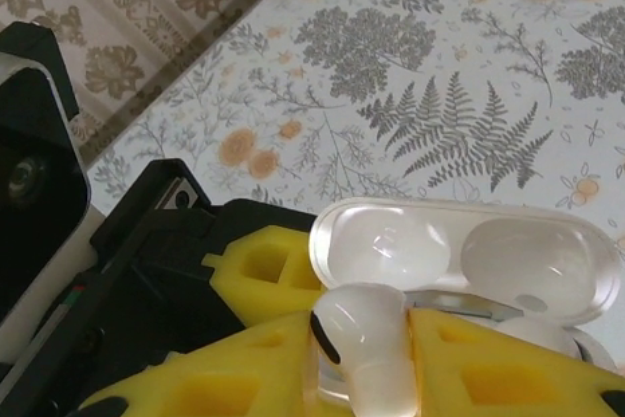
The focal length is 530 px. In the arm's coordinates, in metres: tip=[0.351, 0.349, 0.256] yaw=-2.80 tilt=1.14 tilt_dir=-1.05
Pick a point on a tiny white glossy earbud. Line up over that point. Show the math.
Tiny white glossy earbud: at (534, 330)
Where the gripper would land: (361, 338)
Offset right in the image ≈ 0.029 m
Offset up in the image ≈ 0.000 m
Image right, in the arm's axes = (cos(yaw), sin(yaw)) = (cos(-2.80), sin(-2.80)) = (-0.942, -0.335)
Image up, in the arm's axes = (-sin(yaw), cos(yaw)) = (0.335, -0.942)
Move = offset right × image right + offset up × image up = 0.029 × (-0.942, -0.335) + 0.000 × (0.335, -0.942) = (-0.027, -0.010) m
New position = tip + move = (0.351, 0.349) + (-0.027, -0.010) = (0.324, 0.339) m
Distance to move = √((-0.027)² + (-0.010)²) = 0.029 m
Lined up already (within 0.02 m)? 0.029 ≥ 0.02, so no
